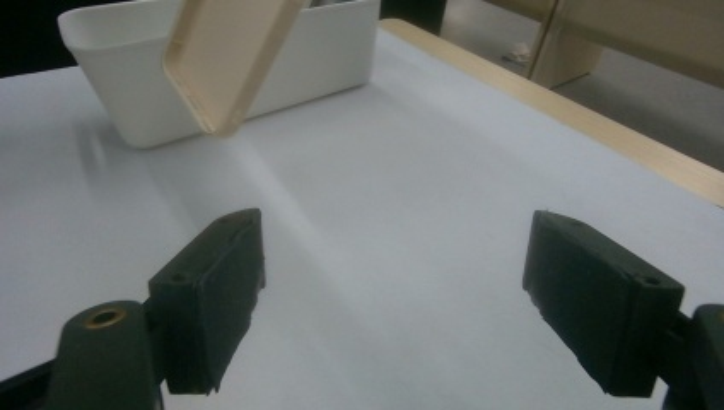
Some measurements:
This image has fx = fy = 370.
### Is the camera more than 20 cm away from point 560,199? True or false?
True

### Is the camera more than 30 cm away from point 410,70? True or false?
True

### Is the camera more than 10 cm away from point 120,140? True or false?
True

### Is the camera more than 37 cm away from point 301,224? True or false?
False

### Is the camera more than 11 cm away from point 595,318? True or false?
False

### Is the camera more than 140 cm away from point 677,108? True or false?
True

